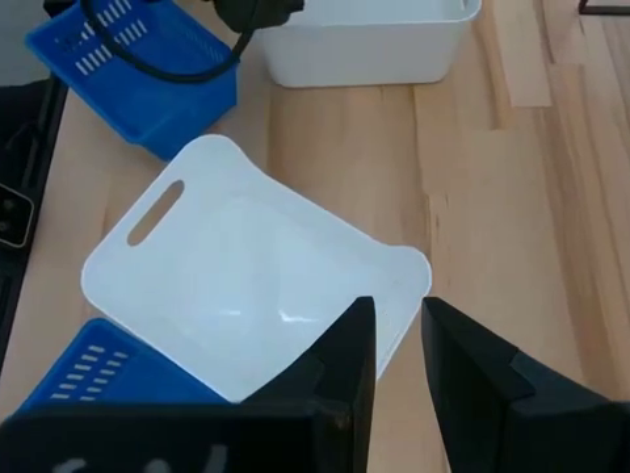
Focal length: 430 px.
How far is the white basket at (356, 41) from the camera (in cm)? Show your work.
Real size ≈ 16.9 cm
Edges: (262, 45), (460, 38)
Size in the image = √((460 - 262)² + (45 - 38)²) = 198 px
Depth = focal length · real size / size in the image = 430 · 16.9 / 198 = 36.7 cm
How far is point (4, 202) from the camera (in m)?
0.328
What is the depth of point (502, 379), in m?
0.066
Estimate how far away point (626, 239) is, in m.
0.368
